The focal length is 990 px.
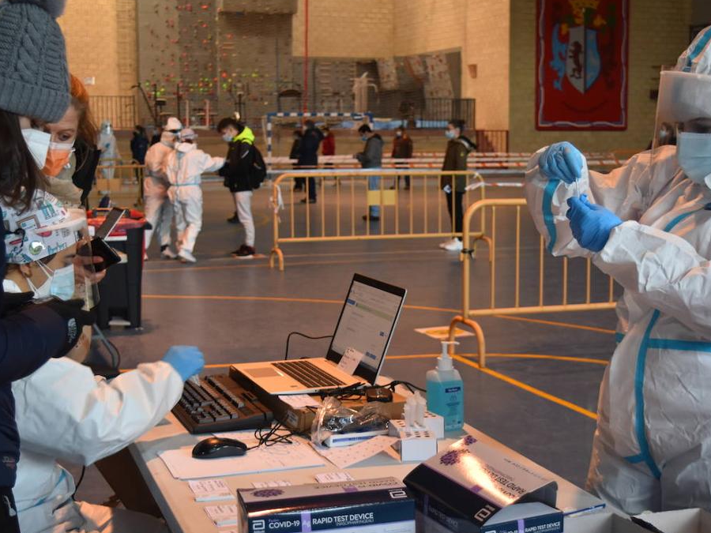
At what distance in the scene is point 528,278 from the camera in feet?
34.3

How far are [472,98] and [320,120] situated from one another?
458cm

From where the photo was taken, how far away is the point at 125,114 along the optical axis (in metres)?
28.4

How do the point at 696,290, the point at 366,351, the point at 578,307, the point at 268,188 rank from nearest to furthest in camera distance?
1. the point at 696,290
2. the point at 366,351
3. the point at 578,307
4. the point at 268,188

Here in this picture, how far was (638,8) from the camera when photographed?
93.6 ft

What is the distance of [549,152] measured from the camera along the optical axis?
281cm

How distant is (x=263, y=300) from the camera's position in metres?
9.44

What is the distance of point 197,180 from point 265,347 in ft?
17.2

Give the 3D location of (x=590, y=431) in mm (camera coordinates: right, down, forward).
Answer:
(1295, 910, 5382)

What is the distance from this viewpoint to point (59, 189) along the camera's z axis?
3.04 m

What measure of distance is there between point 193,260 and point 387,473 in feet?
31.5

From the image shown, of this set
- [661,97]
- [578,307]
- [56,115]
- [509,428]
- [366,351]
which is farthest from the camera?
[578,307]

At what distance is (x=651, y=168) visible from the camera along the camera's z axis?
121 inches

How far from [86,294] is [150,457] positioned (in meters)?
0.50

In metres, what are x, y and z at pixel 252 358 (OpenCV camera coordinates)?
(-0.73, 0.66, 7.02)

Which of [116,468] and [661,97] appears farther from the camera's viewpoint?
[116,468]

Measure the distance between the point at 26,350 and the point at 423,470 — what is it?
82 cm

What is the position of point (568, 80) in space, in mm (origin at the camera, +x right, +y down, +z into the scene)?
(6121, -5337, 28235)

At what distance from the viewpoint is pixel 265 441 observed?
2949mm

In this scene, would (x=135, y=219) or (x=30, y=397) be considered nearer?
(x=30, y=397)

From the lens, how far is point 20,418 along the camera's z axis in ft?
7.78

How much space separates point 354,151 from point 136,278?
2108cm

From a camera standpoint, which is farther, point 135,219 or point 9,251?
point 135,219
